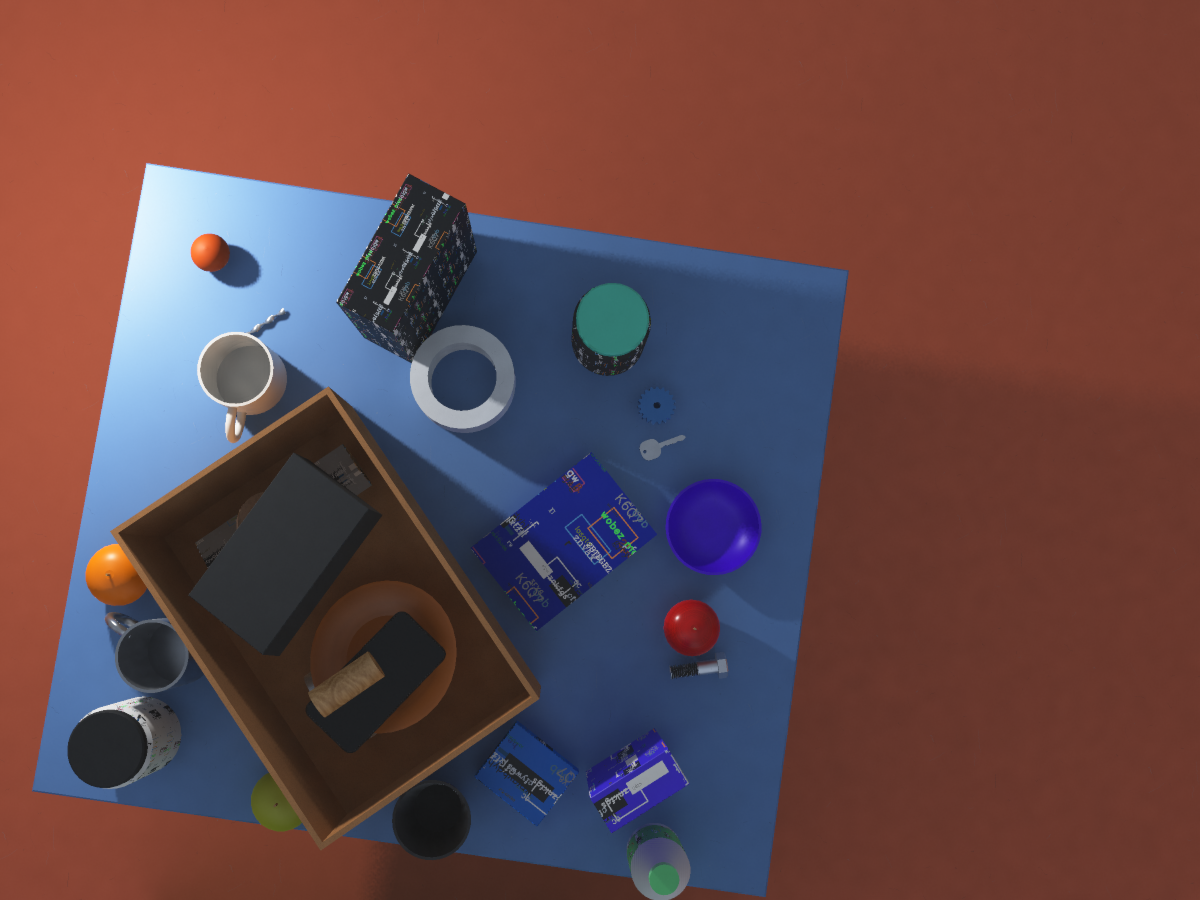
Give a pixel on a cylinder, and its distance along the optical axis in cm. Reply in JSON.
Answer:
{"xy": [346, 684], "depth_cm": 143.4}

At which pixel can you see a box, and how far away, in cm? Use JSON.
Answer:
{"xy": [285, 555], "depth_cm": 140.8}

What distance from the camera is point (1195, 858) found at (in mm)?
2238

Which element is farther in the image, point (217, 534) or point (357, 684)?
point (217, 534)

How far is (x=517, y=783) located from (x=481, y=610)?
225mm

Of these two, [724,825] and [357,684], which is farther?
[724,825]

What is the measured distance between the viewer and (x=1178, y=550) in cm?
228.2

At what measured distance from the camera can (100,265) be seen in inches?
89.27

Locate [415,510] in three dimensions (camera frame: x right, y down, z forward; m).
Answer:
(-0.192, 0.063, 1.471)

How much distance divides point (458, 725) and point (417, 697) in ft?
0.315

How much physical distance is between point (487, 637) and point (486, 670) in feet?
0.120

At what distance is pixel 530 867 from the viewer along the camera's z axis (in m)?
2.203

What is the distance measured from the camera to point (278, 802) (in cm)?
149.8

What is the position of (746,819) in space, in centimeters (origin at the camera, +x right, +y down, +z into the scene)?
(16.3, 41.1, 157.2)

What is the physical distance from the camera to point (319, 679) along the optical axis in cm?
150.8

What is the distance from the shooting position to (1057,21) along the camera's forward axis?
2.356m

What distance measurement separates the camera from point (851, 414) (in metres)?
2.285

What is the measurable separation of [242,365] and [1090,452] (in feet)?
4.563

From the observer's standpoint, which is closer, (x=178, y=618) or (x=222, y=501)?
(x=178, y=618)
